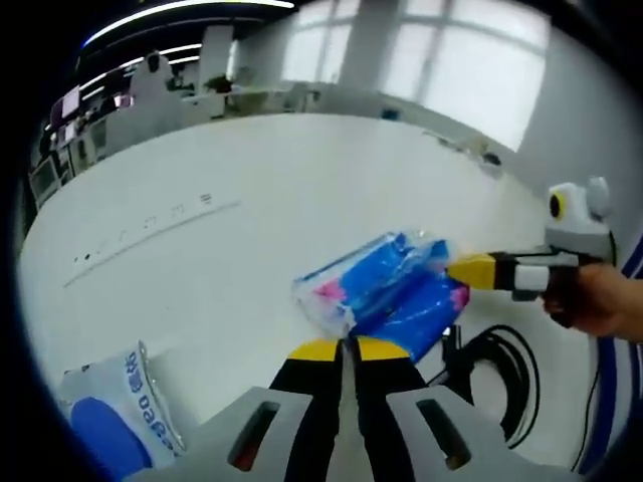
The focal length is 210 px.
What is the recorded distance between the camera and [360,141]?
21.96 inches

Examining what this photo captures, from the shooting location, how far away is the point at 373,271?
6.47 inches

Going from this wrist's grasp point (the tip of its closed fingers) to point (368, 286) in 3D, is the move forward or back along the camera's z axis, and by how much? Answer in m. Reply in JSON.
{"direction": "forward", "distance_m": 0.028}

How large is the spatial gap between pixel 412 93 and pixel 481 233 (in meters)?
2.217

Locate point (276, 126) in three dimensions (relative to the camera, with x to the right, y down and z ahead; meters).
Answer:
(-0.205, -0.377, 0.562)

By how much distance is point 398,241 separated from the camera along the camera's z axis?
198mm

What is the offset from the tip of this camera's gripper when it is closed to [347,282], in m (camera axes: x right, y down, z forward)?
(0.006, -0.025, 0.030)

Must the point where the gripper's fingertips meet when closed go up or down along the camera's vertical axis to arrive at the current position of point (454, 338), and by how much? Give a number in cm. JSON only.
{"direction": "down", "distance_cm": 2.5}

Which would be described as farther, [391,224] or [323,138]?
[323,138]

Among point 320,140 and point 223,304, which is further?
point 320,140

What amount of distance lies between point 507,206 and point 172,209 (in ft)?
2.530

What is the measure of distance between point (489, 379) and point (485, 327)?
57mm

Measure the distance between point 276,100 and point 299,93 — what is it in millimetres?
331

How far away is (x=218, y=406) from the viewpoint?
89 millimetres

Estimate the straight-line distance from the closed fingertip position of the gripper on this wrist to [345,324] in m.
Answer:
0.008

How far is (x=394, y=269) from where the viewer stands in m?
0.168

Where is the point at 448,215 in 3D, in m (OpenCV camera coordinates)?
(0.178, -0.055, 0.327)

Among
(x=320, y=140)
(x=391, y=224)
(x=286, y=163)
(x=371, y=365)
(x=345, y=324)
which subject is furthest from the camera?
(x=320, y=140)

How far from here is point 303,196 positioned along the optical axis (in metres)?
0.276

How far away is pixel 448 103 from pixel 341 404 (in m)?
2.329

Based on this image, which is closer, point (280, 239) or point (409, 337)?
point (409, 337)

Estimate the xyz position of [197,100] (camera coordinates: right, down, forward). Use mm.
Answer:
(-1738, -1753, 1638)

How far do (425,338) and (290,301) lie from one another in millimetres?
109

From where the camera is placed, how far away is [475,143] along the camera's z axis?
109.2 centimetres

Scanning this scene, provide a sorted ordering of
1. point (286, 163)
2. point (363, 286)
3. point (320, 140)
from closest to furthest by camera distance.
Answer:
point (363, 286), point (286, 163), point (320, 140)

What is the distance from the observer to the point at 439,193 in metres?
0.392

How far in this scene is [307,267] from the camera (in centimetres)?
19.0
